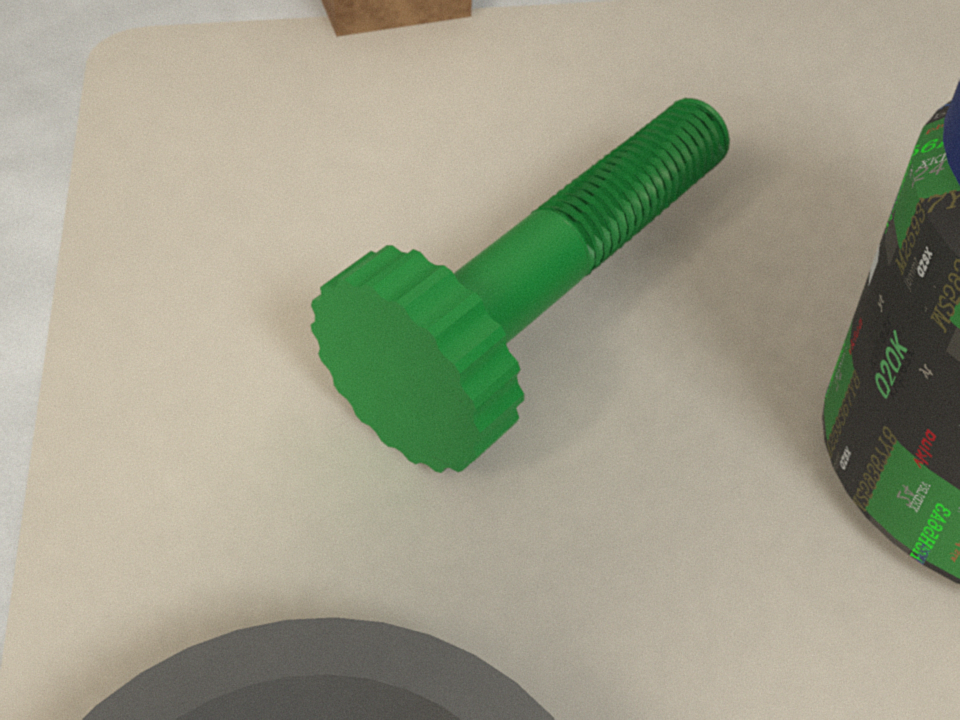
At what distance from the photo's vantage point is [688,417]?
0.891ft

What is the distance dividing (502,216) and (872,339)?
0.12 m

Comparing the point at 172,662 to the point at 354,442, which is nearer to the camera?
the point at 172,662

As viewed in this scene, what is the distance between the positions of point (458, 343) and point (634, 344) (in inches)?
2.82

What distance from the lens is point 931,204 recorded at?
0.21 meters

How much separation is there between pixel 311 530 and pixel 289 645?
0.154ft

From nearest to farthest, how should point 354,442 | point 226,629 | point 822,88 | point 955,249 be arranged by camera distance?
point 955,249, point 226,629, point 354,442, point 822,88

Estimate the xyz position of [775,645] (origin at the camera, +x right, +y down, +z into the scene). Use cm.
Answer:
(5.8, 5.6, 23.2)

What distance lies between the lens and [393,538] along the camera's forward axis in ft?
0.81

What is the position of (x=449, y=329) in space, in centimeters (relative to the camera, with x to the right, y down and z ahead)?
(-0.6, -0.6, 22.7)

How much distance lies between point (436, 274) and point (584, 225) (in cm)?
5.1

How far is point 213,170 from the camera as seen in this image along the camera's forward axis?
32.8cm

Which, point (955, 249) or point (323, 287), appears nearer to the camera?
point (955, 249)

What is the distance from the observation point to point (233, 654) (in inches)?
7.94

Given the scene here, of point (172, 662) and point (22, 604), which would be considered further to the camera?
point (22, 604)

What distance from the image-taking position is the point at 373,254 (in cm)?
24.2

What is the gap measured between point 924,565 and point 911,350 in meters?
0.05

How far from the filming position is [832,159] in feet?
1.11

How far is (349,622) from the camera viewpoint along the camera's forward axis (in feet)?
0.68

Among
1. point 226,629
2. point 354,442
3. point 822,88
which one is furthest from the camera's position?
point 822,88

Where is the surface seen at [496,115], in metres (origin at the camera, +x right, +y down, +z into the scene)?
(0.005, -0.072, 0.349)

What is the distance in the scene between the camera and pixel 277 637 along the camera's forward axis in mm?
204

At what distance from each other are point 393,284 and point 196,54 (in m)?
0.17
